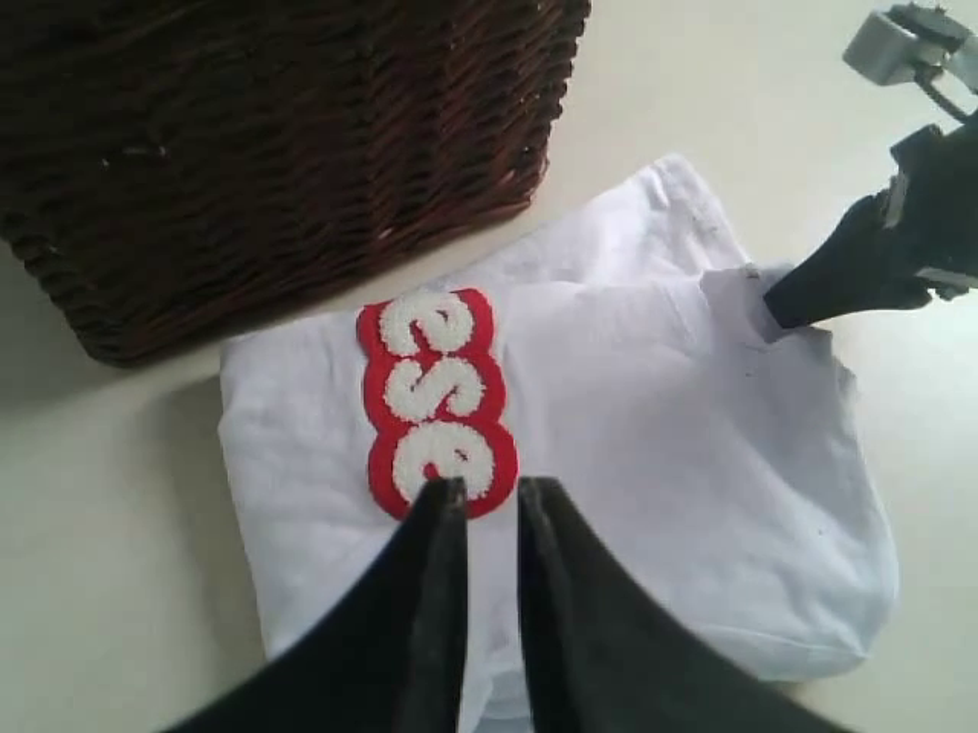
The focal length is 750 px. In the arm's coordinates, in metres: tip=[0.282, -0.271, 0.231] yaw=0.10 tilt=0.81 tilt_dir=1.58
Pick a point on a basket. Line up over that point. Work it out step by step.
Basket: pixel (219, 161)
Where the gripper would land: (435, 639)
Gap right in the picture ≈ -0.094 m
Gap up in the picture ≈ 0.165 m
Picture right, in the arm's axes = (cos(yaw), sin(yaw)) = (cos(0.10), sin(0.10)) = (0.995, 0.100)
Picture up, in the arm's axes = (-sin(yaw), cos(yaw)) = (-0.100, 0.995)
Move = gap right × picture right + gap up × picture up = -0.094 × (0.995, 0.100) + 0.165 × (-0.100, 0.995) = (-0.110, 0.155) m
New position = tip + move = (0.282, -0.271) + (-0.110, 0.155) = (0.172, -0.116) m
Length of the move = √((-0.110)² + 0.155²) = 0.190 m
Lined up already (within 0.02 m)? 0.190 ≥ 0.02, so no
